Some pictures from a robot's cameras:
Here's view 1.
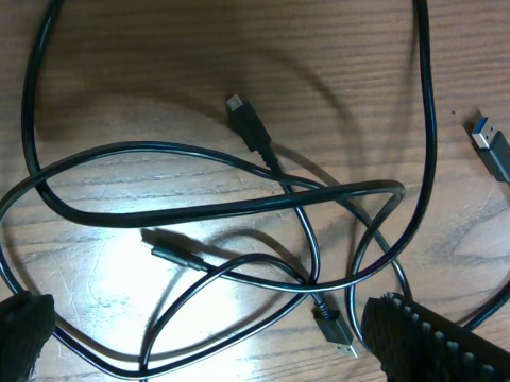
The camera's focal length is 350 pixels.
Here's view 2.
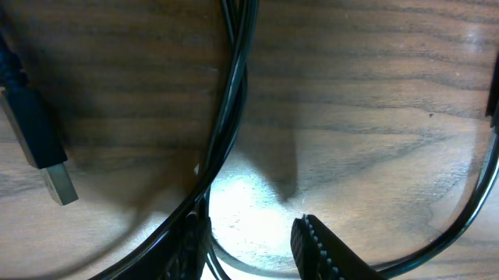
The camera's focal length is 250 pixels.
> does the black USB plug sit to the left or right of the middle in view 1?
right
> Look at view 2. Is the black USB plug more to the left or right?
left
